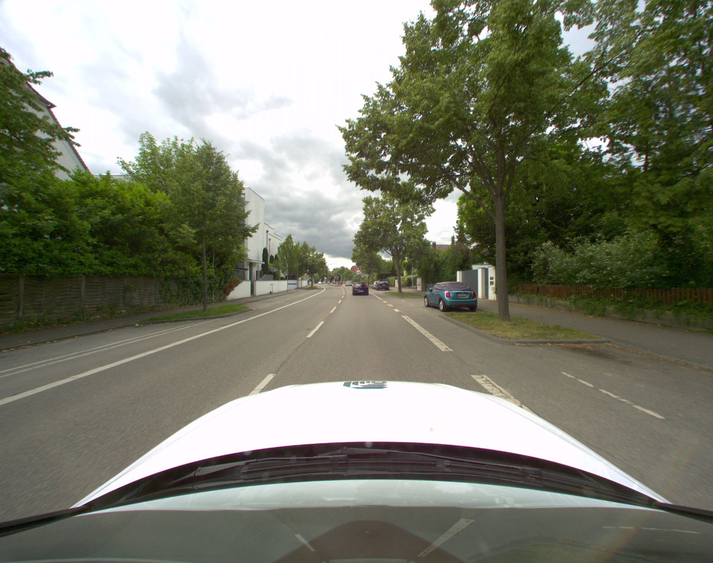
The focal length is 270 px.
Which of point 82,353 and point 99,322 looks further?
point 99,322

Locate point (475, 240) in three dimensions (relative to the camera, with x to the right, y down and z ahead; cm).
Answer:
(598, -203, 1402)

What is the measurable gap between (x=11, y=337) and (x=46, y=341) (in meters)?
1.01

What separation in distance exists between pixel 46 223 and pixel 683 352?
53.7ft

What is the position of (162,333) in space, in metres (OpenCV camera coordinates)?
(-6.39, 1.69, 8.57)

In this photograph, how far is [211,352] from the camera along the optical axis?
5945mm

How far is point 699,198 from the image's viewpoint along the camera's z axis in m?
5.83

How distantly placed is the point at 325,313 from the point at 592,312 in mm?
10812

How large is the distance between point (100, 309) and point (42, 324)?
2056mm

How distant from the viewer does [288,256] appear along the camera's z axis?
2005 inches

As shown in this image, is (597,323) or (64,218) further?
(64,218)

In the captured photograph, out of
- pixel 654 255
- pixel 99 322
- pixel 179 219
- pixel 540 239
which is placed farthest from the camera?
pixel 540 239

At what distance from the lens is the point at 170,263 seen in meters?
14.6

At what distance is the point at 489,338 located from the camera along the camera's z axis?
6.76 meters

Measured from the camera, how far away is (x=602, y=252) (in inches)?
387

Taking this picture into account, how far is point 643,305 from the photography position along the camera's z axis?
8.19 m

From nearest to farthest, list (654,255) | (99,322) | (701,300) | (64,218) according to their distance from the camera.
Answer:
(701,300) → (654,255) → (64,218) → (99,322)

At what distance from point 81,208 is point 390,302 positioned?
15.8 m

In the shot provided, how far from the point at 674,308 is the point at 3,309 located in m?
19.1

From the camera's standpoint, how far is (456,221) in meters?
14.8

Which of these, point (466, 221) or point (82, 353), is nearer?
point (82, 353)

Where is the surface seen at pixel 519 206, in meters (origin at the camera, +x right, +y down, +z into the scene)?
(6.09, -2.80, 10.28)

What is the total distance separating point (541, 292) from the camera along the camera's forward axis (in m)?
12.8
